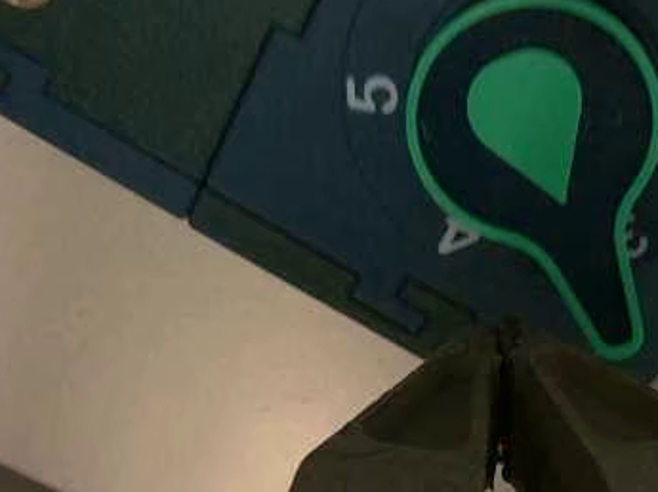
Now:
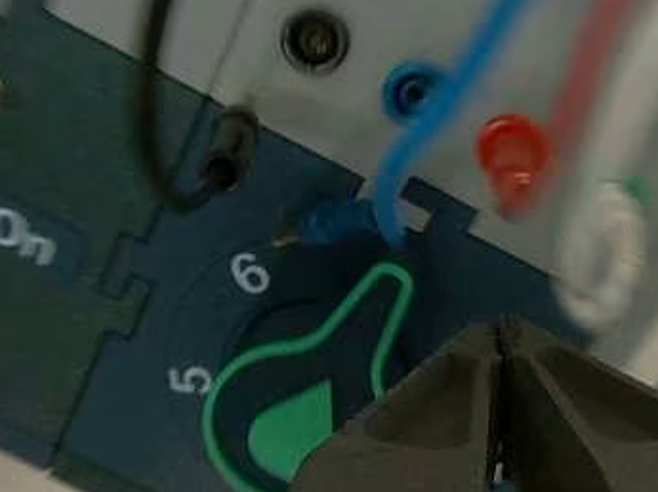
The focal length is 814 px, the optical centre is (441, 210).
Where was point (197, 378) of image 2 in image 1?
[380, 92]
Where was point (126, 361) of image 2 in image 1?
[294, 68]
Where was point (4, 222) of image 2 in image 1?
out of view
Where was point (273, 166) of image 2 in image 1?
out of view
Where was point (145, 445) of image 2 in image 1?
[308, 184]
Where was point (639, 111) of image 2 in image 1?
out of view
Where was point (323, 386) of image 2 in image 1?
[566, 61]
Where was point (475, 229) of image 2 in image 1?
out of view
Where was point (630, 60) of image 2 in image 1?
out of view
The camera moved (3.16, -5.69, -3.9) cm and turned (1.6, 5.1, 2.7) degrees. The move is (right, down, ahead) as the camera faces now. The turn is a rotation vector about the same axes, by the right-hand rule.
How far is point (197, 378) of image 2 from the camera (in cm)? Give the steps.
Same point in image 1: (380, 92)
Lens distortion: small
Without the rotation = (380, 92) rotated by (-1.6, -5.1, -2.7) degrees = (302, 119)
Parallax in y = 119 − 378 = -259 px
Pixels from centre = 119 − 210 = -91 px
Depth = (focal length × move down − pixels from centre × move ahead) / parallax = (814 × (-5.69) − (-91) × (-3.9)) / (-259) = (-4631.66 − 354.9) / (-259) = -4986.56 / (-259) = 19.3 cm
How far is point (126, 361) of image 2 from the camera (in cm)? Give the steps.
Same point in image 1: (294, 68)
Lens distortion: small
Without the rotation = (294, 68) rotated by (-1.6, -5.1, -2.7) degrees = (212, 98)
Parallax in y = 98 − 361 = -263 px
Pixels from centre = 98 − 210 = -112 px
Depth = (focal length × move down − pixels from centre × move ahead) / parallax = (814 × (-5.69) − (-112) × (-3.9)) / (-263) = (-4631.66 − 436.8) / (-263) = -5068.46 / (-263) = 19.3 cm
